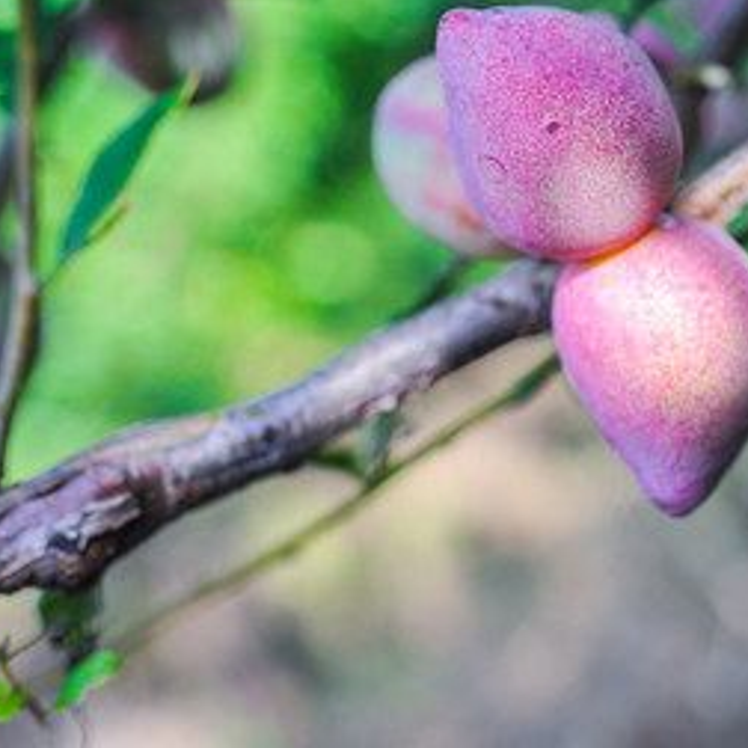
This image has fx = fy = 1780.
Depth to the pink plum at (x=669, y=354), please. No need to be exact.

approximately 30 centimetres

